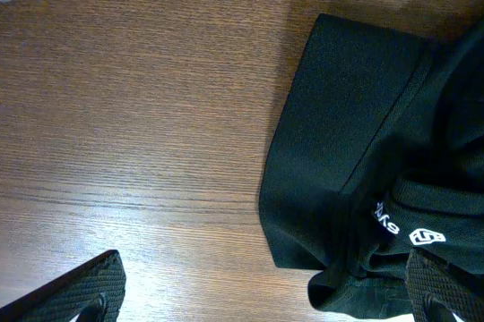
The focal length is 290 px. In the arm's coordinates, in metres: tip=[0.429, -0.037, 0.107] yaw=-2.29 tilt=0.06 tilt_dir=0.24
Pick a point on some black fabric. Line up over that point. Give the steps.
Black fabric: at (414, 132)
Spot straight below the gripper: (274, 147)
Gap right in the picture ≈ 0.080 m
Gap up in the picture ≈ 0.018 m
Picture right, in the arm's axes = (cos(yaw), sin(yaw)) = (cos(-2.29), sin(-2.29)) = (-0.659, -0.752)
Picture up, in the arm's axes = (-sin(yaw), cos(yaw)) = (0.752, -0.659)
Move = gap right × picture right + gap up × picture up = 0.080 × (-0.659, -0.752) + 0.018 × (0.752, -0.659) = (-0.039, -0.072) m
Goal = tip + move = (0.429, -0.037) + (-0.039, -0.072) = (0.390, -0.109) m
Length of the move = √((-0.039)² + (-0.072)²) = 0.082 m
Already lined up (within 0.02 m)? 0.082 ≥ 0.02, so no
